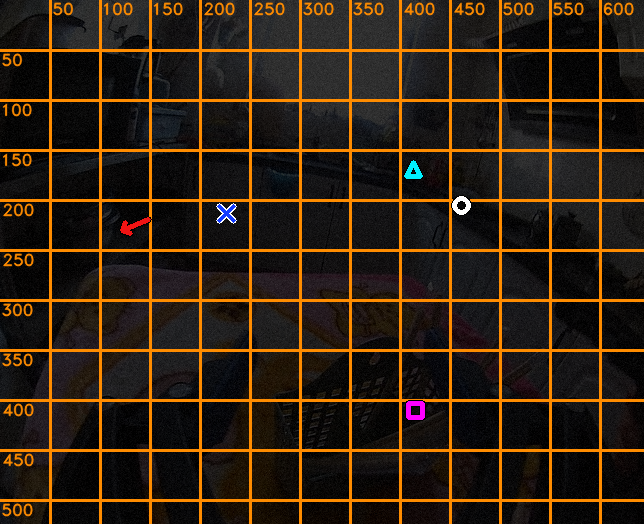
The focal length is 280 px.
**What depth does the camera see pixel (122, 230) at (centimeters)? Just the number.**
96

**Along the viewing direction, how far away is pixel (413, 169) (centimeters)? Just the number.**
185

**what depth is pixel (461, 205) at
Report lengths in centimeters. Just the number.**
112

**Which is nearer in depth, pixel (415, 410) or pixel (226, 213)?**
pixel (415, 410)

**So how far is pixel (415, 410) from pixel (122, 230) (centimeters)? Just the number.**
120

